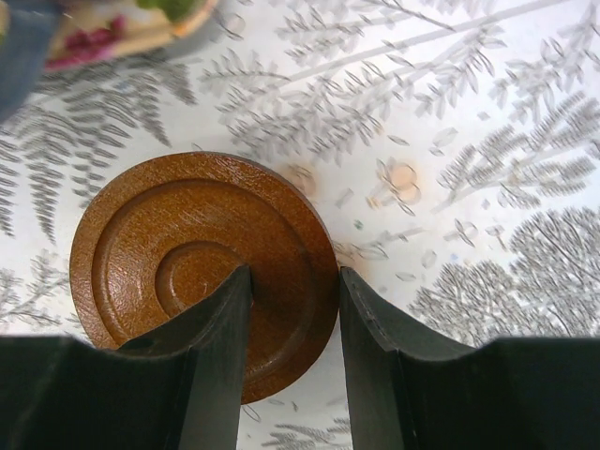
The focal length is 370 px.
Camera distance of the spot at pixel [520, 277]? I need it in m.
0.157 m
Find the real distance, not the image one, between the spot at pixel [7, 250] and the spot at pixel [513, 289]. I need it in m.
0.219 m
Range to the spot at pixel [513, 289]? I need it in m.
0.158 m
The spot at pixel [69, 315] — depth? I need it in m.
0.165 m
